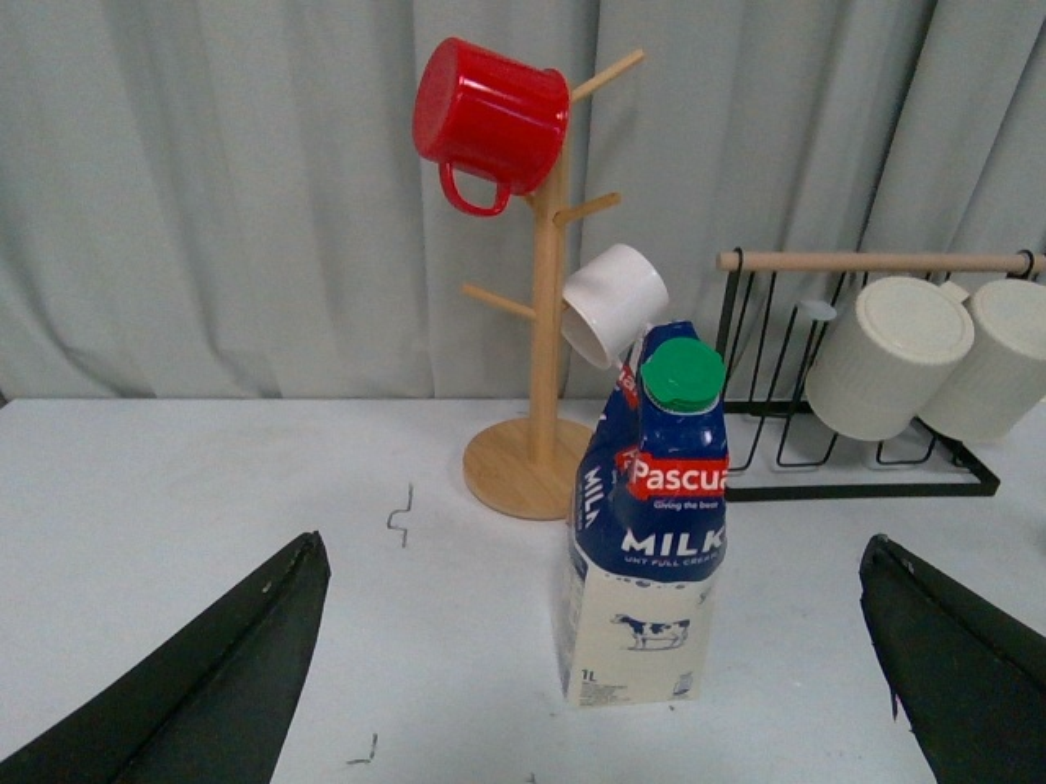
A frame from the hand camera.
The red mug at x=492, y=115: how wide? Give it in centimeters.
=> Maybe 8.8 centimeters.
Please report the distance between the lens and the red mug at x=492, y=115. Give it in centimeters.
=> Estimated at 35.3 centimeters.
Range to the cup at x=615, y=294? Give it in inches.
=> Roughly 18.1 inches.
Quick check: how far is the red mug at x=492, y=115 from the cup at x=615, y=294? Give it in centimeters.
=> They're about 15.7 centimeters apart.
